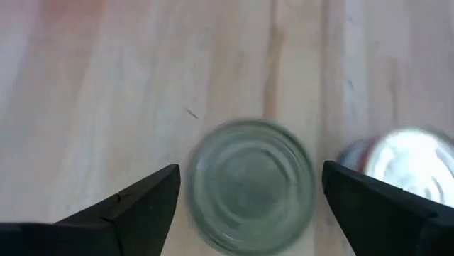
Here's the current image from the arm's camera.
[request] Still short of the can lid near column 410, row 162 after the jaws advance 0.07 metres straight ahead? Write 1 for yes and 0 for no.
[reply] 0
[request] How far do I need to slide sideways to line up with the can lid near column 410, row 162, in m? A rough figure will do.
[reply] right: 0.11 metres
